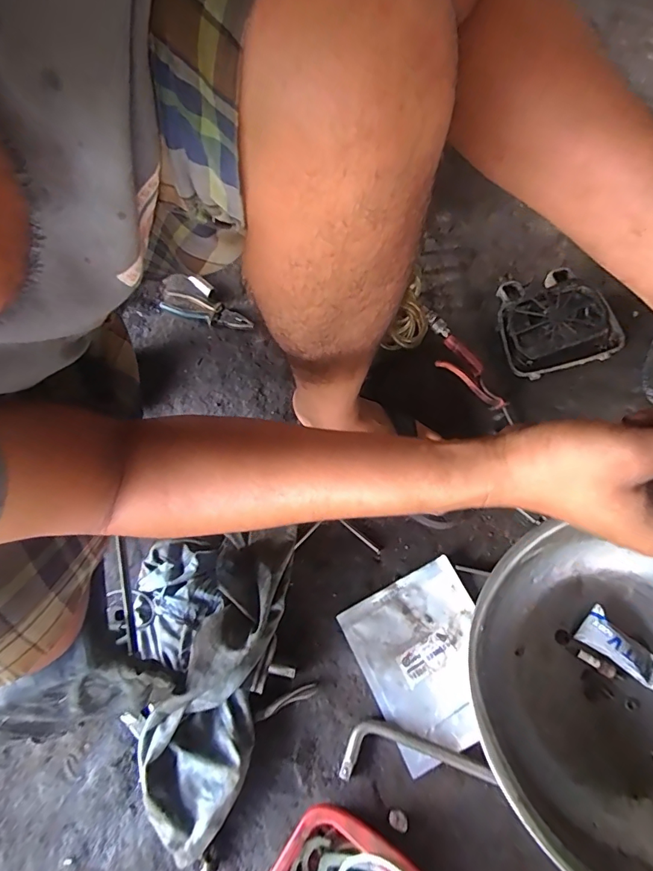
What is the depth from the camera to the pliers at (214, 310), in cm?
77.5
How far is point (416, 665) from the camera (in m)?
0.536
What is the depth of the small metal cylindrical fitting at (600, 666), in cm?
52.2
